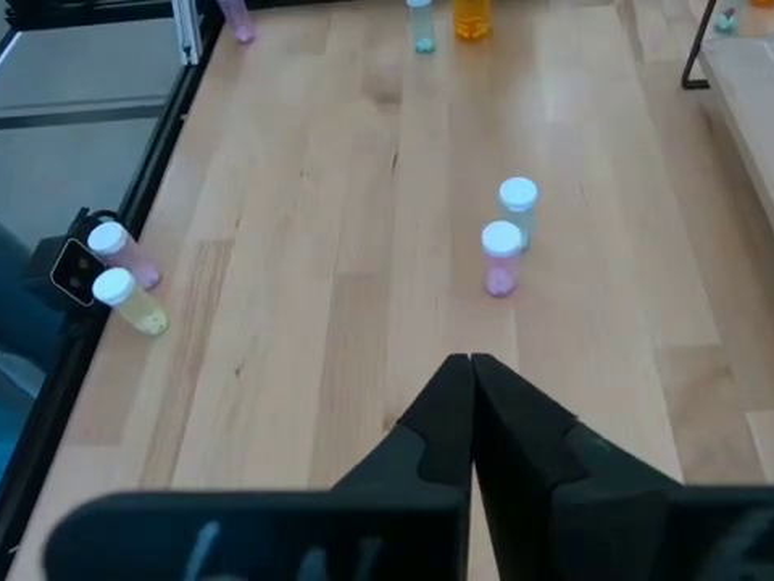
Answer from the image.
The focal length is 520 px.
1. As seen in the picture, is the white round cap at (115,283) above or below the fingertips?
Above.
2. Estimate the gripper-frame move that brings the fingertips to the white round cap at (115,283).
Left: 234 millimeters; down: 73 millimeters; forward: 249 millimeters.
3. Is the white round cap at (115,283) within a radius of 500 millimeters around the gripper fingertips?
Yes.
